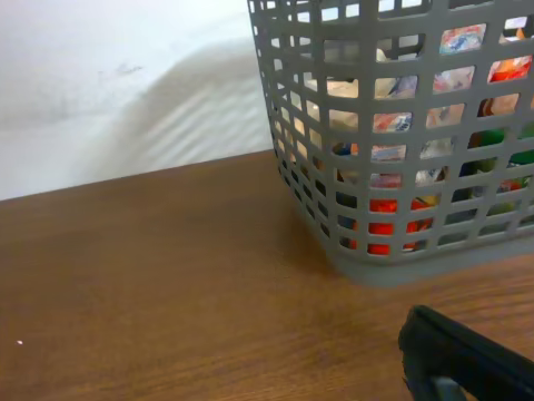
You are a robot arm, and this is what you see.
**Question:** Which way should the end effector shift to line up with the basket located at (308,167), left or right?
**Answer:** Easy: right.

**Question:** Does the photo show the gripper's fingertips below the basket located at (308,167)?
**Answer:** Yes.

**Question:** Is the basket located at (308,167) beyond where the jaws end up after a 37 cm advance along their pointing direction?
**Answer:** No.

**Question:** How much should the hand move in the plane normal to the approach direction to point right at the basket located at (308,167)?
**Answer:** Move 7.9 cm right and 4.2 cm down.

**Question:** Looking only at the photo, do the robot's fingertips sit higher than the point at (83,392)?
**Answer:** Yes.

